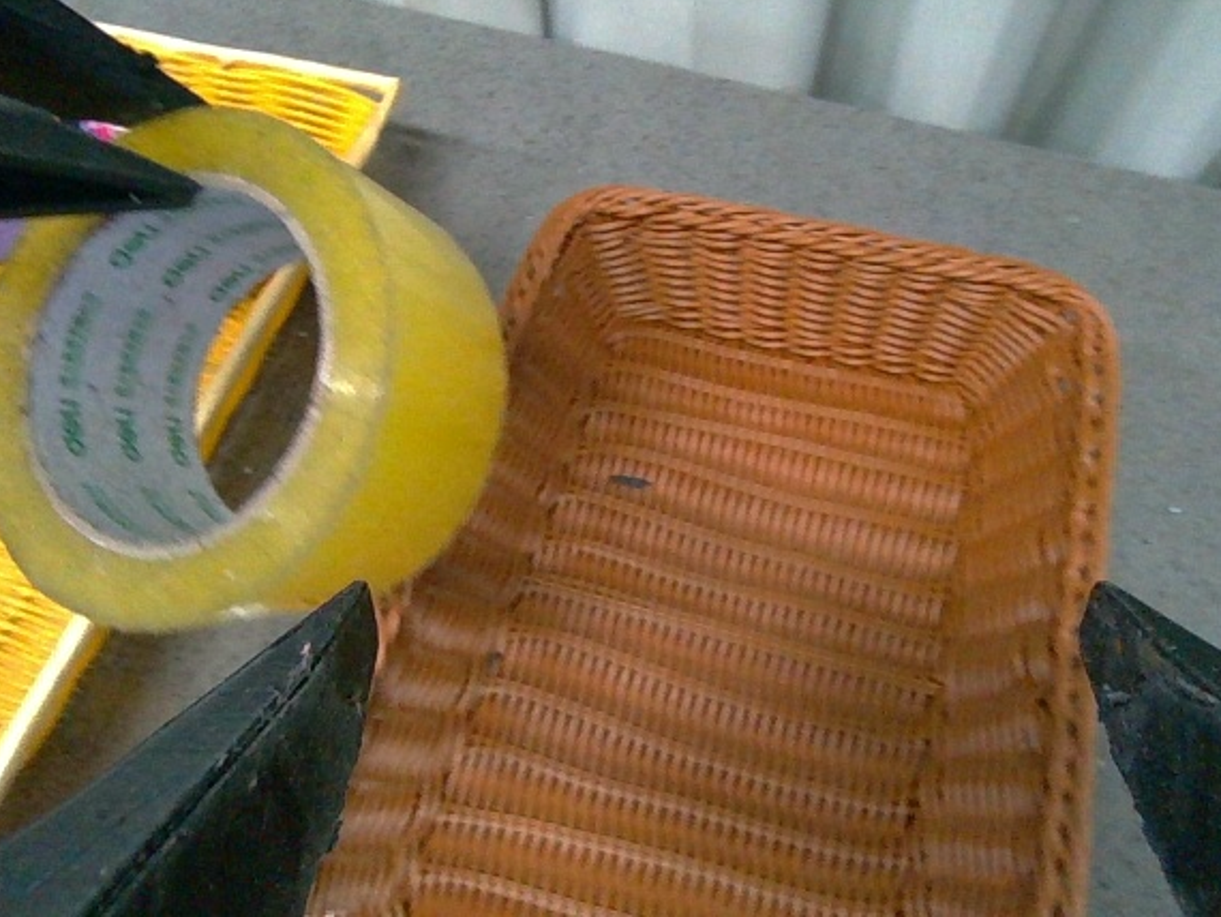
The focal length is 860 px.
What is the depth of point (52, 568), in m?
0.173
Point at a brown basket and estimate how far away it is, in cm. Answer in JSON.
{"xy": [735, 658], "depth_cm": 33.7}
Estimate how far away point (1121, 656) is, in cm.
9.3
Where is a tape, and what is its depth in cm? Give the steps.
Position in the image: (108, 311)
Edges: (11, 255), (442, 543)
Apparent span = √((442 − 11)² + (543 − 255)²) = 518 px
True span ≈ 11.8 cm
Depth = focal length × true span ÷ apparent span = 860 × 11.8 ÷ 518 = 19.6 cm
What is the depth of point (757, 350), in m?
0.406
